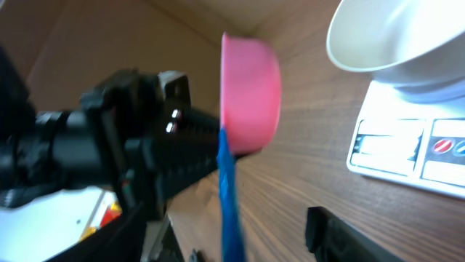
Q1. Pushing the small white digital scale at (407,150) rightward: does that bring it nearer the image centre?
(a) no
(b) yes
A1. a

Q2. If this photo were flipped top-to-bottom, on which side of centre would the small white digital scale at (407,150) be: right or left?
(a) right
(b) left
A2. a

